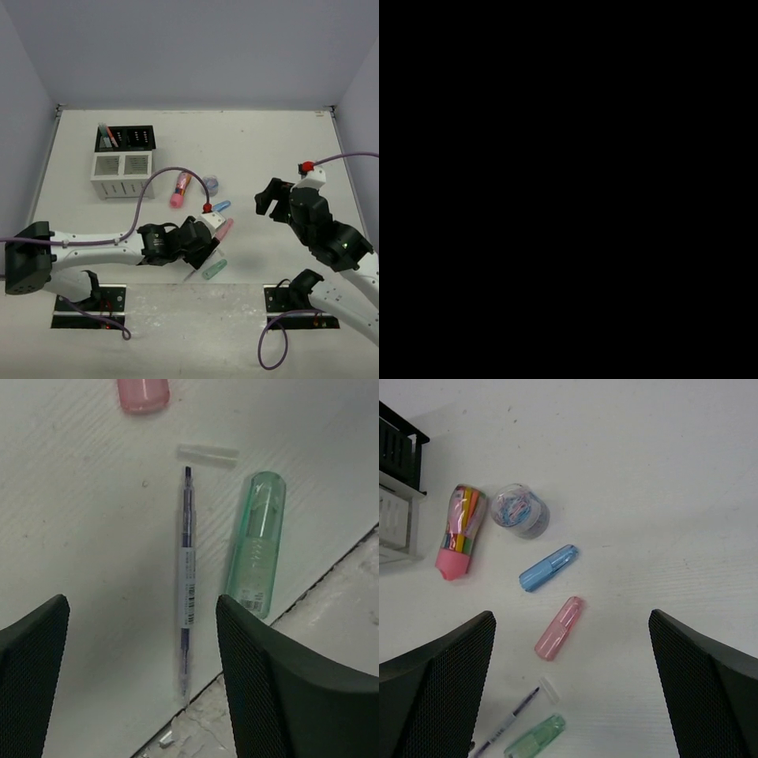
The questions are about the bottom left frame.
Input: left or right of the gripper, the green capsule located at (x=256, y=544)?
Output: right
Input: How far does the camera sit from the green capsule located at (x=256, y=544)? Round it. Say it as you would aloud.
Output: twenty-one centimetres
Input: Is the thin pen located at (x=185, y=582) sitting left or right of the fingertips?
Output: right
Input: Estimate how much forward motion is left before the fingertips come level with the thin pen located at (x=185, y=582). Round it. Say it as you would aloud.
Output: six centimetres
